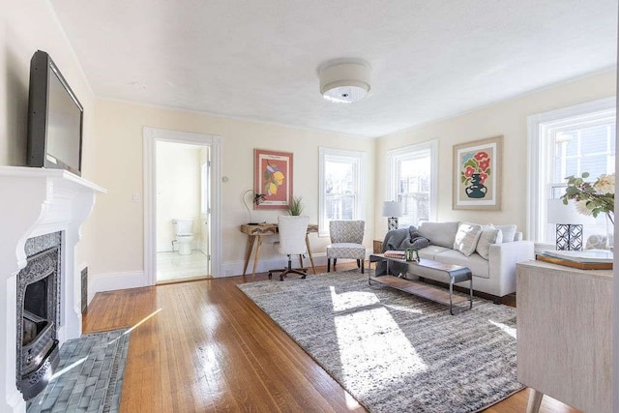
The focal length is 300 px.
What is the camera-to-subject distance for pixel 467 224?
12.6 ft

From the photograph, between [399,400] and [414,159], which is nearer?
[399,400]

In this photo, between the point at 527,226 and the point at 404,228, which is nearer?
the point at 527,226

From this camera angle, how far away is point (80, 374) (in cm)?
187

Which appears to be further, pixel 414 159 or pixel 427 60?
pixel 414 159

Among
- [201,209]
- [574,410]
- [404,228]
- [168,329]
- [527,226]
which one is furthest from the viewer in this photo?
[201,209]

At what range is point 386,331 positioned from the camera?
2477 millimetres

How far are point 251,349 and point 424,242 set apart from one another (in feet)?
9.70

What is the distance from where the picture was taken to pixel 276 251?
16.0 ft

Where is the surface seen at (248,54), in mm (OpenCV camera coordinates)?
(-542, -1341, 2637)

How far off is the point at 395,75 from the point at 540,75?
1.51m

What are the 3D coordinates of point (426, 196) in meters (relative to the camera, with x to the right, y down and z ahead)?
(1.98, -0.16, 5.06)

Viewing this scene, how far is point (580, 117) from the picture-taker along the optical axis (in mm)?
3205

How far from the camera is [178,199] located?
262 inches

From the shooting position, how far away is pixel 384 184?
575 centimetres

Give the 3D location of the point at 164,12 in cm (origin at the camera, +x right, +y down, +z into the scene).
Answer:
(-99, -134, 205)

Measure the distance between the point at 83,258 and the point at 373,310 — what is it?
3003 mm

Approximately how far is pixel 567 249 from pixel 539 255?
7.90 ft

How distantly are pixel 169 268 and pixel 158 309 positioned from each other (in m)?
2.07

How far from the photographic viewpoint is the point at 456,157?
443 cm

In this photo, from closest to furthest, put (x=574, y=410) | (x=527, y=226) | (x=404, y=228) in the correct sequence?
(x=574, y=410)
(x=527, y=226)
(x=404, y=228)

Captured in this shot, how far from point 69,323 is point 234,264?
7.64 ft

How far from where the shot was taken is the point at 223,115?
441 centimetres
